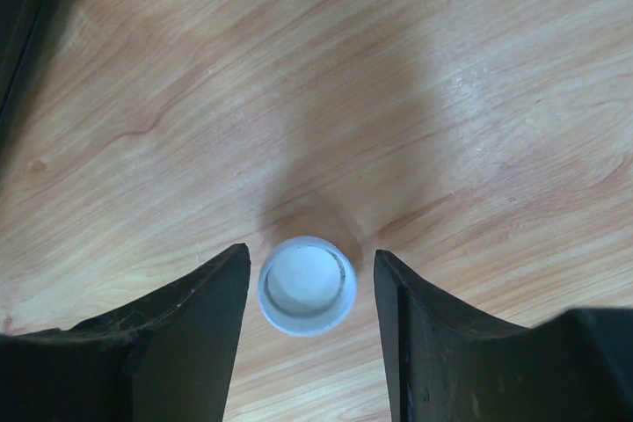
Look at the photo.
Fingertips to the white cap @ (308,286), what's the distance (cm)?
1.2

